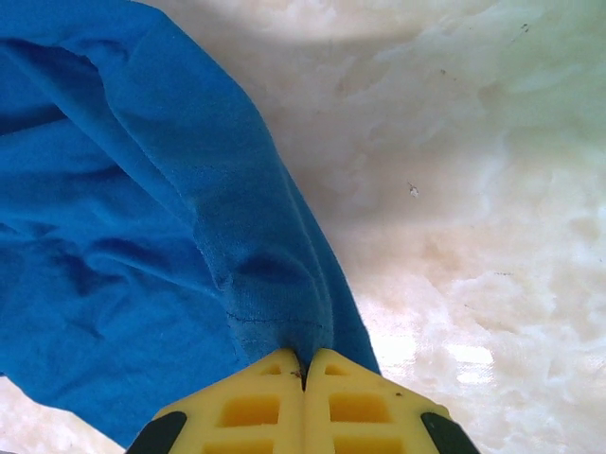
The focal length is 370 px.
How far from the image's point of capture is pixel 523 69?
172mm

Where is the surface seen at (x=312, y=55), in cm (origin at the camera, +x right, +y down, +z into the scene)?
(0.5, -9.2, 19.5)

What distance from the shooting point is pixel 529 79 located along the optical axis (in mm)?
172

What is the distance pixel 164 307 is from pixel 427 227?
16.6cm

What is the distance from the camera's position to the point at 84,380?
254 millimetres

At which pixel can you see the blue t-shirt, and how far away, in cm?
(142, 235), 22.4 cm

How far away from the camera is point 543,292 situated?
0.184 m

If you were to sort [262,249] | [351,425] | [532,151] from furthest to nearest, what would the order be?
[532,151] → [262,249] → [351,425]

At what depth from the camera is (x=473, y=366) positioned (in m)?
0.198

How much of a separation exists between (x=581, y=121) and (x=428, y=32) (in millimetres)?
82

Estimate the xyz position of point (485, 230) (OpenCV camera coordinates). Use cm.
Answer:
(9.2, 0.0, 18.7)

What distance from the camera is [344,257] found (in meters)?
0.207

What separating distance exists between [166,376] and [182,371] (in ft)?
0.043

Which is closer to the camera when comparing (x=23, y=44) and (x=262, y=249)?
(x=262, y=249)

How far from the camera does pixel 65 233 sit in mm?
235

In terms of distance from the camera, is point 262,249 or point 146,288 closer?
point 262,249

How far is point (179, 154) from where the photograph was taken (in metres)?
0.174

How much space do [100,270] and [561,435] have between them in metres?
0.282
